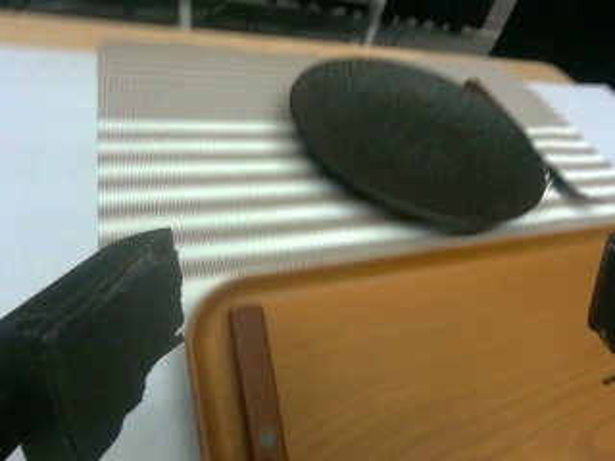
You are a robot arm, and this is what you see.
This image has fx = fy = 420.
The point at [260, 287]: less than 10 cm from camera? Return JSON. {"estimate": false}
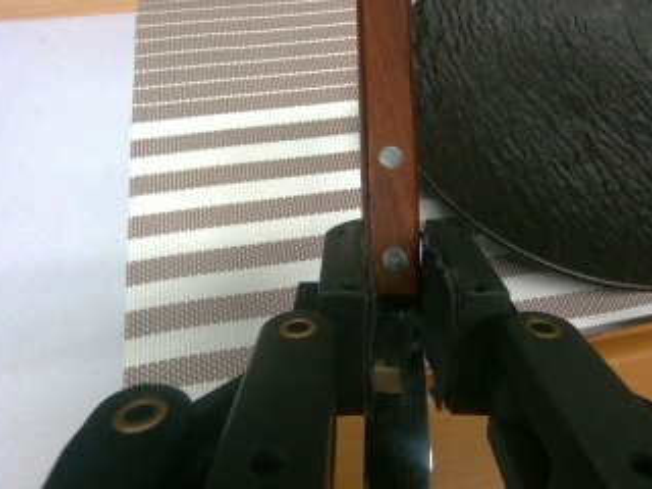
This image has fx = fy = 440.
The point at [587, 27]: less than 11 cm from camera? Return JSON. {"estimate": false}
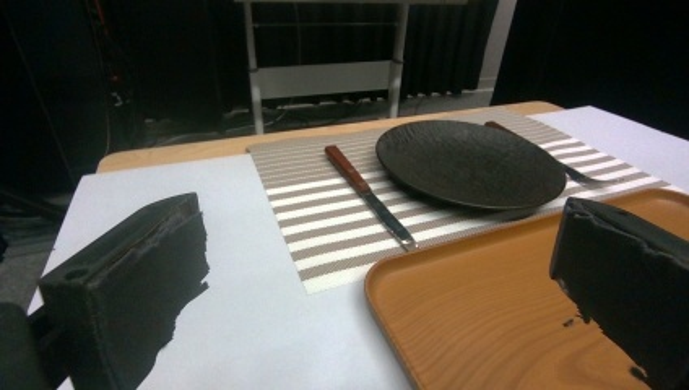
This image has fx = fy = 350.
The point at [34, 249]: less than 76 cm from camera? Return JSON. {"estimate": false}
